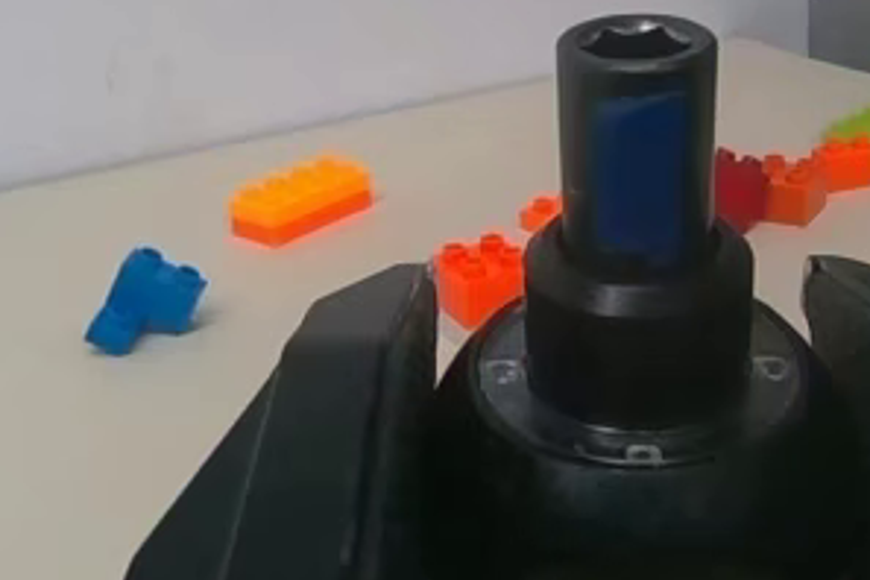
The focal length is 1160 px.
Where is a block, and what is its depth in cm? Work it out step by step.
Location: (309, 197)
Endpoints: (232, 227), (368, 175)
Size in pixels = √((368 - 232)² + (227 - 175)²) = 146 px
Real size ≈ 7.0 cm
Distance from the camera = focal length × real size / size in pixels = 1160 × 7.0 / 146 = 55.6 cm
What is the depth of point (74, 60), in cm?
61.5
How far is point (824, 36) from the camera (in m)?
0.87
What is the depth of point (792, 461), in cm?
7.9
